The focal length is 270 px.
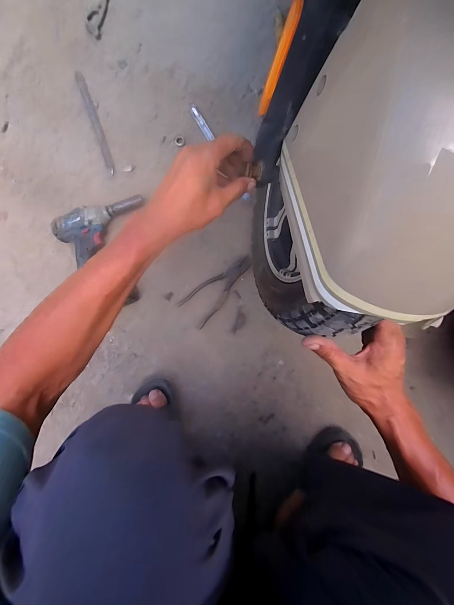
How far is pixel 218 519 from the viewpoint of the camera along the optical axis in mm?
206

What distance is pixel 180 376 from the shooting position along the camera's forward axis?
58.8 cm

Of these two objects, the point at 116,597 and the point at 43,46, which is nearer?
the point at 116,597

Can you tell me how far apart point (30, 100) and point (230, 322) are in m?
0.75

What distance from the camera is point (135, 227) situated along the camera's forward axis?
0.29 metres

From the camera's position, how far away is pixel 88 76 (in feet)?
1.99

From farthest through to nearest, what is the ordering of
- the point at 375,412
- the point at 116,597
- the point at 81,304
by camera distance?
the point at 375,412 → the point at 81,304 → the point at 116,597

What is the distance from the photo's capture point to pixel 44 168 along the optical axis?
0.62m

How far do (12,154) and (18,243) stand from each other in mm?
238

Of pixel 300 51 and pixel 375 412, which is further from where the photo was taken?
pixel 375 412

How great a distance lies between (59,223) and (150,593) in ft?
2.00

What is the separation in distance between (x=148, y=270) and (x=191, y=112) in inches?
15.40

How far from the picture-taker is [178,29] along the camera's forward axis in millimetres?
611

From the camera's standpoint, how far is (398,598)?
18.8 centimetres

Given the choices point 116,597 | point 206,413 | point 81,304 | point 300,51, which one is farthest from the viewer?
point 206,413

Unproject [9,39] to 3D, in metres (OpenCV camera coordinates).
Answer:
(-0.580, -0.698, 0.624)

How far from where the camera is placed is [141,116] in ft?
1.99

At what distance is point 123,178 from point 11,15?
56.7 cm

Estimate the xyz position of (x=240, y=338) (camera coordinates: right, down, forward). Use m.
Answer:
(0.026, 0.076, 0.599)

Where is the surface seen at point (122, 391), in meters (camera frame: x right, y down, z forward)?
(-0.230, 0.191, 0.595)

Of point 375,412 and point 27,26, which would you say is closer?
point 375,412

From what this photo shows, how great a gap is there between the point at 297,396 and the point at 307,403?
0.03m

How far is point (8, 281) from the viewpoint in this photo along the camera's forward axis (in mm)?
606
